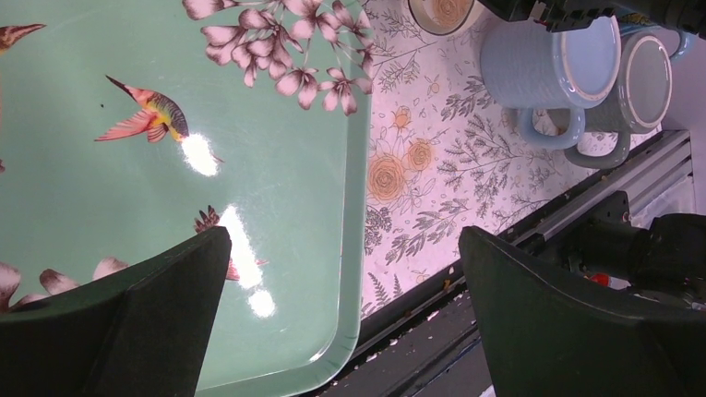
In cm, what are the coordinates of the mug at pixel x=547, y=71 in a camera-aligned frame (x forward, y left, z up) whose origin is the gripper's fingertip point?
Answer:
[17.9, -16.5, 10.9]
